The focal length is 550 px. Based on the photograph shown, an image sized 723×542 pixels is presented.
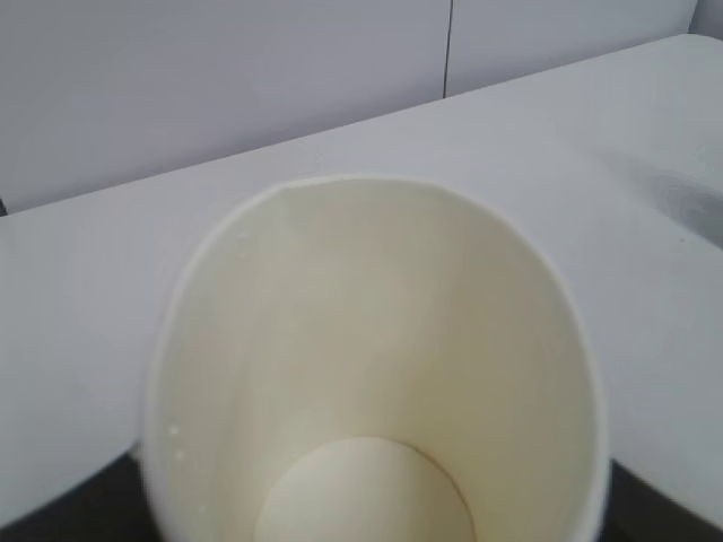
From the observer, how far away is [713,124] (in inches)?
19.07

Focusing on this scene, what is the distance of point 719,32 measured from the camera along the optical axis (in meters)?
0.68

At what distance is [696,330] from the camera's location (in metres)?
0.29

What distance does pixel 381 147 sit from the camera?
45.1 cm

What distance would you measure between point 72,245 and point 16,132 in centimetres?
8.6

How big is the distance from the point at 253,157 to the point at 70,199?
0.434 ft

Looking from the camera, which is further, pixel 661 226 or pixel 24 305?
pixel 661 226

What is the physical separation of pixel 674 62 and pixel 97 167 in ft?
1.91

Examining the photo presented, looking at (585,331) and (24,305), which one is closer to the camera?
(585,331)

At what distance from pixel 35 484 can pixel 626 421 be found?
9.74 inches

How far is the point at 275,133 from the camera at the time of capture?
1.523ft

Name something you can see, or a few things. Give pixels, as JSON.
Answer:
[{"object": "cup", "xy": [373, 340]}]

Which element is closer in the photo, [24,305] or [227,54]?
[24,305]

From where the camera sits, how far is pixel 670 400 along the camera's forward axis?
256mm

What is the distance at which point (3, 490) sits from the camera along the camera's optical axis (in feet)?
0.72

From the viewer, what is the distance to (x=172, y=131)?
0.42 metres

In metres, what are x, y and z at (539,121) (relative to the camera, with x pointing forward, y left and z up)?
(0.490, -0.156, 0.115)

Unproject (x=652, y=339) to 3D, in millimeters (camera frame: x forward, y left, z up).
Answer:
(286, -148, -44)
